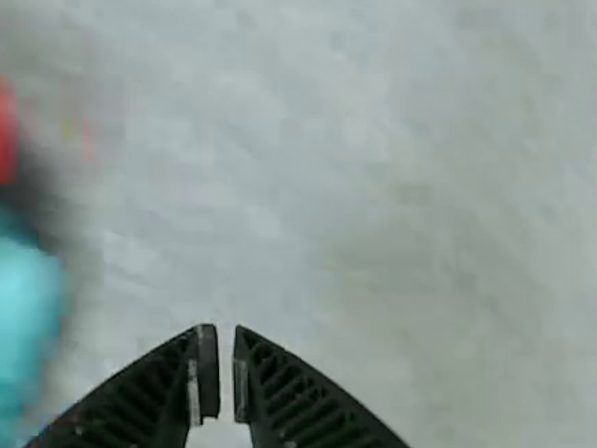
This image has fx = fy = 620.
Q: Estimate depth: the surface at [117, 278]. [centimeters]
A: 22.2
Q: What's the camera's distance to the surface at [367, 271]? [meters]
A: 0.247
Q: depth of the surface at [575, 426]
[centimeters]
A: 26.8
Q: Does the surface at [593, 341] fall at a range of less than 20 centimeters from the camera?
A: no
